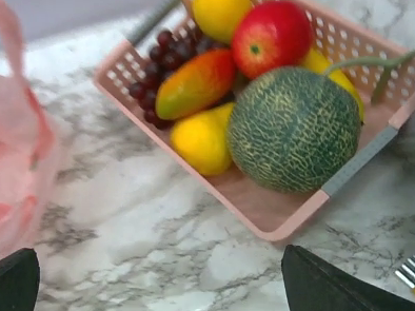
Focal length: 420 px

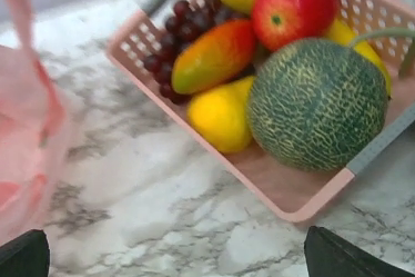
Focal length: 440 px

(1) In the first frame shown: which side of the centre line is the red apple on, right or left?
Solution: right
